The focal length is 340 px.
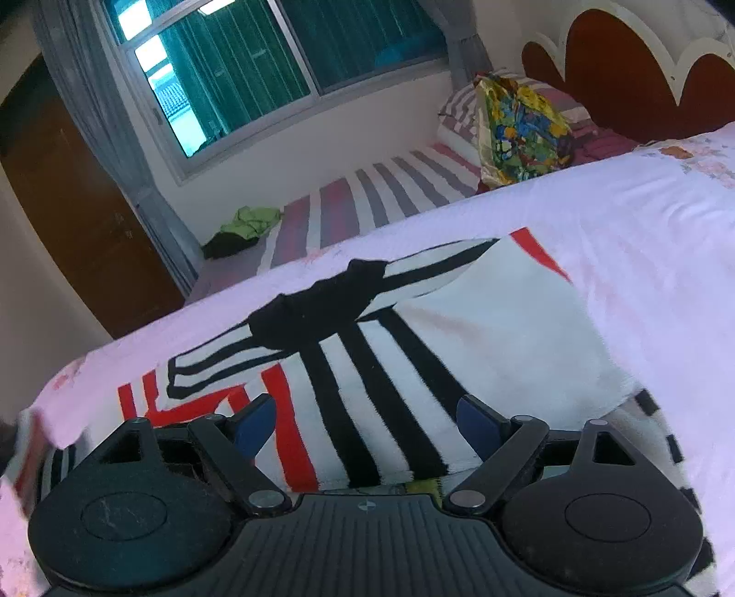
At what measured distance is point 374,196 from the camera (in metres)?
1.283

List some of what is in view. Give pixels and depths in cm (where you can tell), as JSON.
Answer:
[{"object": "colourful pillow", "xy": [518, 128], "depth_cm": 97.3}, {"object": "pink bed sheet", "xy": [644, 221], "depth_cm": 25.8}, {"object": "window", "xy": [275, 60]}, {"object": "red headboard", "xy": [620, 68]}, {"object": "striped sheet", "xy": [367, 202], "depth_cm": 125.7}]

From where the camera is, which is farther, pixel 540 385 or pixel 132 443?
pixel 540 385

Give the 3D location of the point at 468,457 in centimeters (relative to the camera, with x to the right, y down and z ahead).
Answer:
(5.7, 7.9, 17.6)

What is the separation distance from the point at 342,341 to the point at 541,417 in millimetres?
169

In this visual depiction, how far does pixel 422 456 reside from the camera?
18.5cm

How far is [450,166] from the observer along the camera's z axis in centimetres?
126.1

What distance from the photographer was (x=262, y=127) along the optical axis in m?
1.517

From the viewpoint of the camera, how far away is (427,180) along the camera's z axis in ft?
4.013

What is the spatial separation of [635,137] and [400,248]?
1246 mm

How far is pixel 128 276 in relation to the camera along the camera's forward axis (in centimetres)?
177.5

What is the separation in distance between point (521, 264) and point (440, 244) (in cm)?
9.4

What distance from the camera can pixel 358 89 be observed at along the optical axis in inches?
57.18

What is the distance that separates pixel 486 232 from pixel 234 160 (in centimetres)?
163.7

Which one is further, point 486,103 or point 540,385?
point 486,103

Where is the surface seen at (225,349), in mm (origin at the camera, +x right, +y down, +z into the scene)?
(-154, 35, 348)

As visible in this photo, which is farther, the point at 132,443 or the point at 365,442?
the point at 365,442

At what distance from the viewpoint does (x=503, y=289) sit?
25.3 cm
